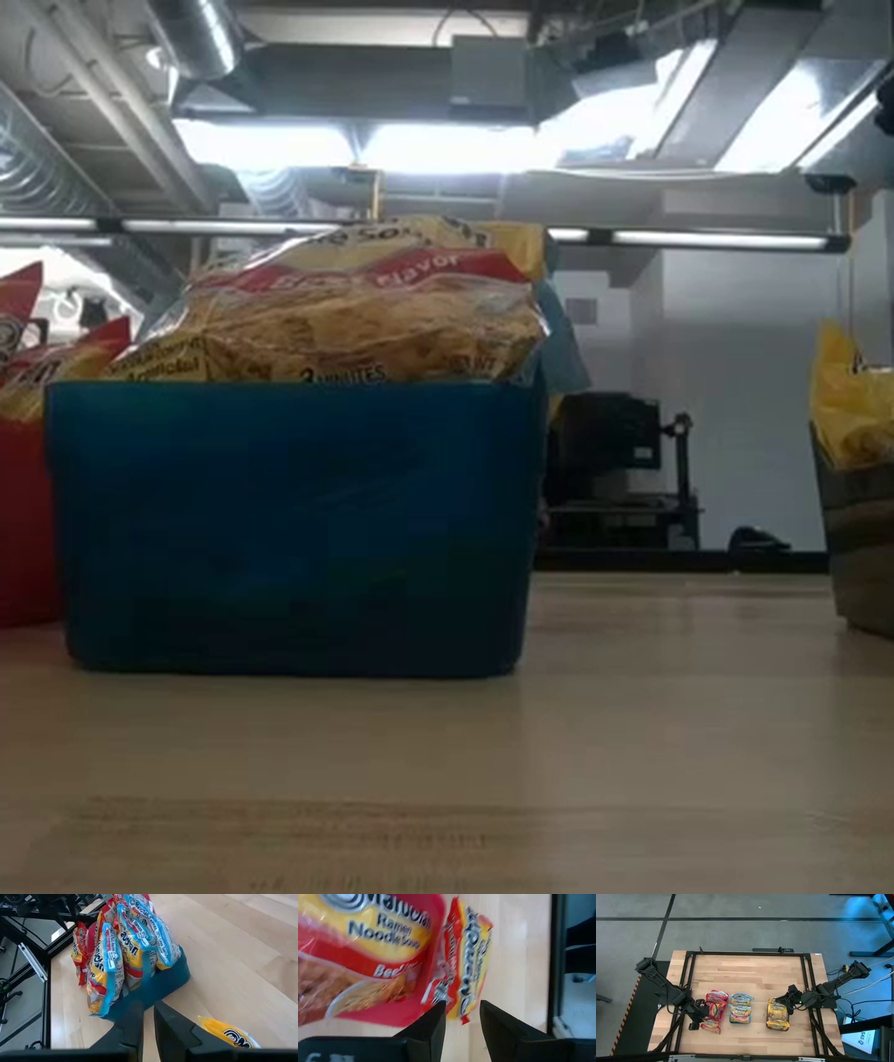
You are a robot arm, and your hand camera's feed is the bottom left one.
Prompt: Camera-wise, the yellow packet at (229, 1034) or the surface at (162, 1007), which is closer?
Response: Comparing how far the yellow packet at (229, 1034) and the surface at (162, 1007) are from the camera, the nearer is the surface at (162, 1007).

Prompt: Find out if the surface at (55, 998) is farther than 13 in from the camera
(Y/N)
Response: Y

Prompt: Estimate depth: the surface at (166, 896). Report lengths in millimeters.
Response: The z-distance from the camera to the surface at (166, 896) is 554 mm.

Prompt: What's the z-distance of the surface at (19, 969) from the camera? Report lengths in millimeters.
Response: The surface at (19, 969) sits 715 mm from the camera.

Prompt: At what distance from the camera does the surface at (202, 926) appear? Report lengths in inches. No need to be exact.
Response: The camera sees the surface at (202, 926) at a depth of 16 in.

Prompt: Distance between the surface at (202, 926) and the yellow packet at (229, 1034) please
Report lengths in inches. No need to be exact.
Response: The straight-line distance between the surface at (202, 926) and the yellow packet at (229, 1034) is 12 in.

